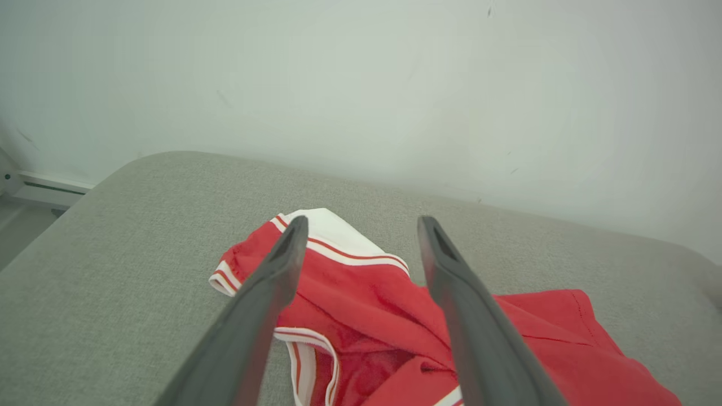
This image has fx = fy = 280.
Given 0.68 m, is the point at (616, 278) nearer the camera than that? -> Yes
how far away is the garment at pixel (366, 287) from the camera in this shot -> Around 0.223 m
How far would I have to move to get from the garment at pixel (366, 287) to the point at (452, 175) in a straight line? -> Around 0.387 m
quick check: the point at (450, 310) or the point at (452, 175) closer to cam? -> The point at (450, 310)
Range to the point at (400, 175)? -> Around 0.551 m
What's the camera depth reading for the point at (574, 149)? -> Around 0.501 m
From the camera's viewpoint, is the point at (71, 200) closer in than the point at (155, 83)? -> No
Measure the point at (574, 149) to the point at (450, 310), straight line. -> Around 0.581 m
